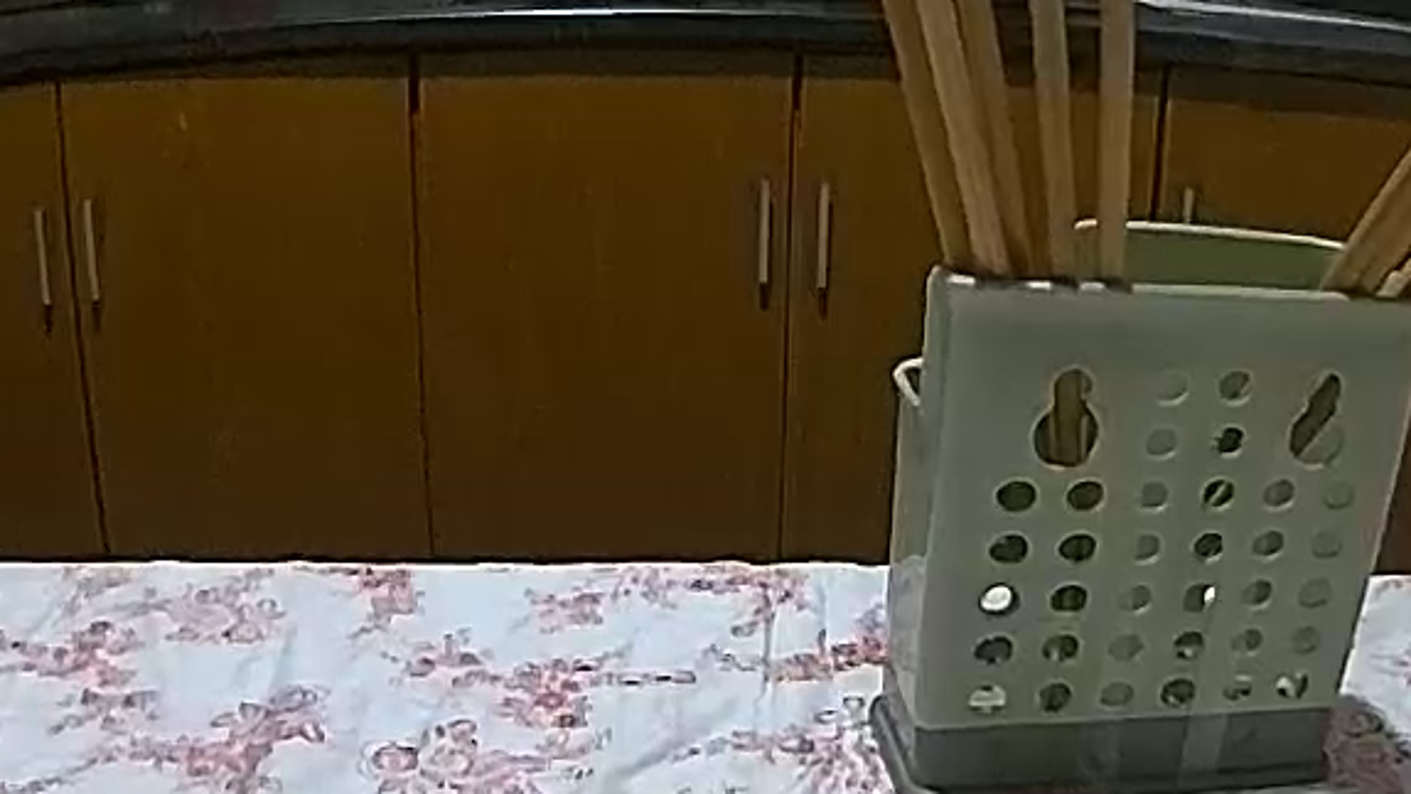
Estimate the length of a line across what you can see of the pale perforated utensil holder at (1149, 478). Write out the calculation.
Real size ~ 15.4 cm
Edge pixels: (1132, 791), (1176, 228)
Apparent size = sqrt((1176 - 1132)**2 + (791 - 228)**2) = 565 px
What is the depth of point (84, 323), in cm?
152.6
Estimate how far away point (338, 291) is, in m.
1.521
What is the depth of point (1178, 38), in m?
1.415
